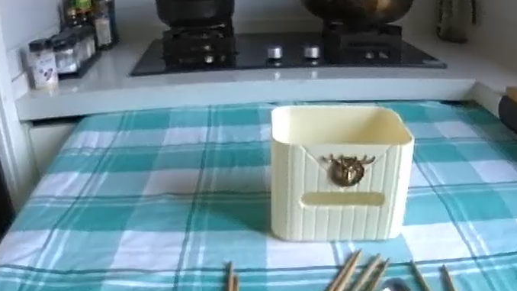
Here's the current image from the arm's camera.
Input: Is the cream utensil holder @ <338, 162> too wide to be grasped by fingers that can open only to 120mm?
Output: Yes.
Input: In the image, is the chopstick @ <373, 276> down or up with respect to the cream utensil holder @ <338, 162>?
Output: Down.
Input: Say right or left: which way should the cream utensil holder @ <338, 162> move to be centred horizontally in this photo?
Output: Left.
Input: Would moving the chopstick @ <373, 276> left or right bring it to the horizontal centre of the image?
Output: Left.
